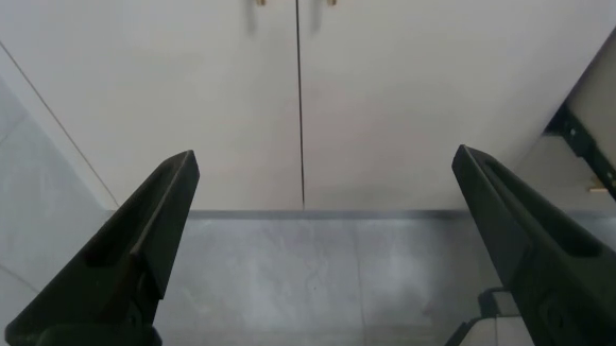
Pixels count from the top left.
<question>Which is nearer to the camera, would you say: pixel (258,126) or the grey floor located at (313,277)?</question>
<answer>pixel (258,126)</answer>
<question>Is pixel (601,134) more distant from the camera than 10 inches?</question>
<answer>yep</answer>
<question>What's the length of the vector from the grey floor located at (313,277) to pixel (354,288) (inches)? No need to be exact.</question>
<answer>about 4 inches</answer>
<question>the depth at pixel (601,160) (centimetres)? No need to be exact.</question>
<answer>about 51 centimetres</answer>
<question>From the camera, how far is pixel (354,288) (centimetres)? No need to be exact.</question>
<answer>about 80 centimetres</answer>
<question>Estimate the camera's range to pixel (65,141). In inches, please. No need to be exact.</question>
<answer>about 24 inches</answer>
